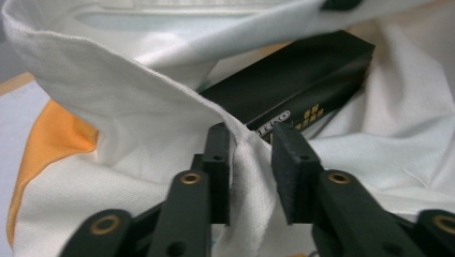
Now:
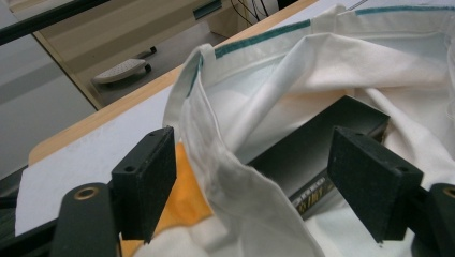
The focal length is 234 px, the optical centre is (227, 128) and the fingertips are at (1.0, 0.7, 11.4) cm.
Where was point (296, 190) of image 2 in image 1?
[255, 119]
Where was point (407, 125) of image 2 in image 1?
[406, 59]
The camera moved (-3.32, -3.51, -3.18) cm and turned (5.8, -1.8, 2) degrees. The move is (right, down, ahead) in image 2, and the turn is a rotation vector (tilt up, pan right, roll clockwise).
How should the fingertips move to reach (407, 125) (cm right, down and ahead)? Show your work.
Match in image 1: (406, 59)
Lens distortion: small
With the camera's turn undone = (406, 59) rotated by (-5.8, 1.8, -2) degrees = (411, 76)
Shift in y = 76 − 125 = -49 px
Pixels from centre = 76 − 128 = -52 px
Depth = (focal length × move down − pixels from centre × move ahead) / shift = (234 × (-3.51) − (-52) × (-3.18)) / (-49) = (-821.34 − 165.36) / (-49) = -986.7 / (-49) = 20.1 cm
Right of the camera = (x − centre x) × depth / focal length = (407 − 227) × 20.1 / 234 = 15.5 cm
Down from the camera = (y − centre y) × depth / focal length = (125 − 128) × 20.1 / 234 = -0.3 cm
From the fingertips = (right, down, depth) − fingertips = (15.5, -0.3, 20.1) − (1.0, 0.7, 11.4) = (14.5, -1.0, 8.7) cm
If I closed now, would that point be between the fingertips? no
